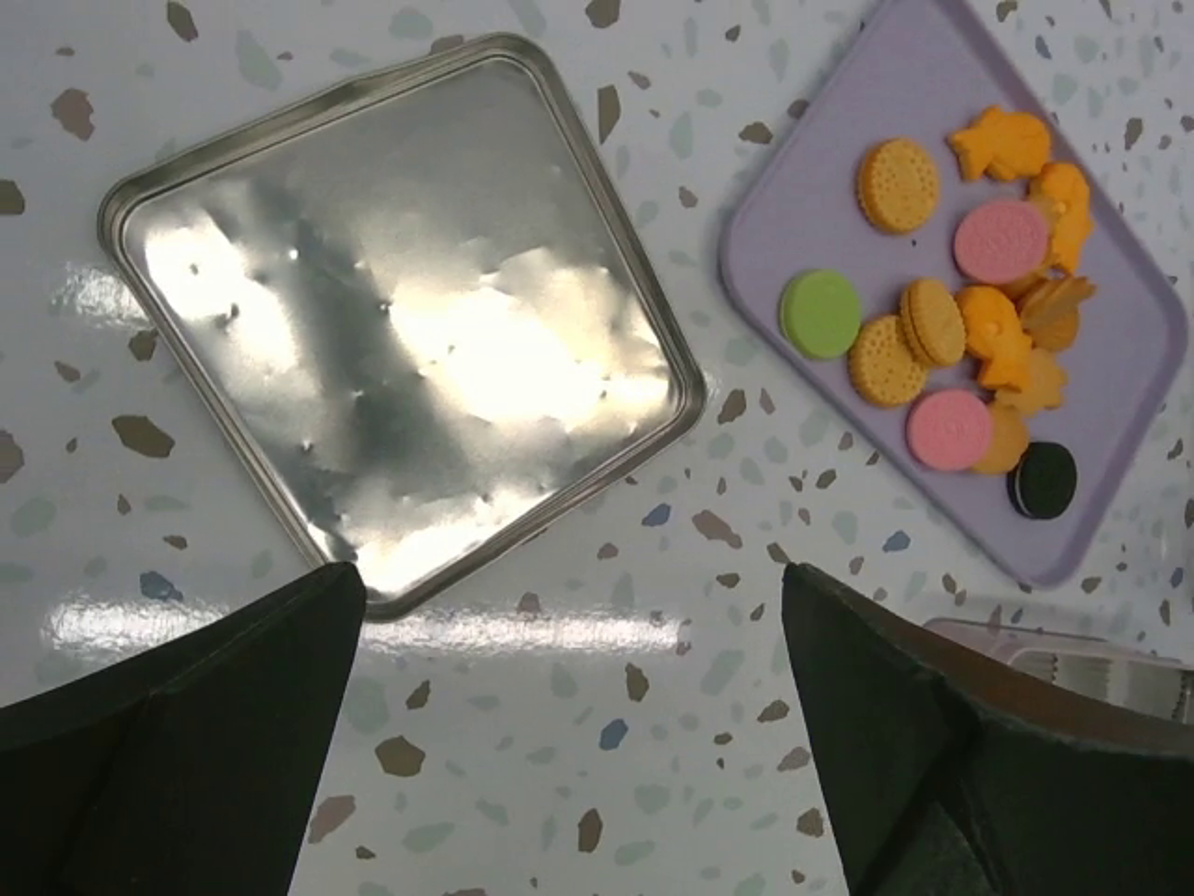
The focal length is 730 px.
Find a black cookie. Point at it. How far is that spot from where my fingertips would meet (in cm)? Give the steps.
Where the fingertips would meet: at (568, 574), depth: about 14.8 cm
Black cookie: at (1041, 484), depth: about 42.0 cm
Ahead = object depth - fingertip depth = 42.0 - 14.8 = 27.2 cm
Right of the fingertips: about 26.0 cm
Down from the fingertips: about -0.7 cm
Total distance = sqrt(ahead^2 + right^2 + down^2) = sqrt(27.2^2 + 26.0^2 + (-0.7)^2) = 37.6 cm
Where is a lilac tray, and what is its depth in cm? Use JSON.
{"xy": [926, 66], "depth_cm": 38.9}
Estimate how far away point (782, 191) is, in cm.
35.7
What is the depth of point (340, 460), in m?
0.286
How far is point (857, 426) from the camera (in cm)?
37.6
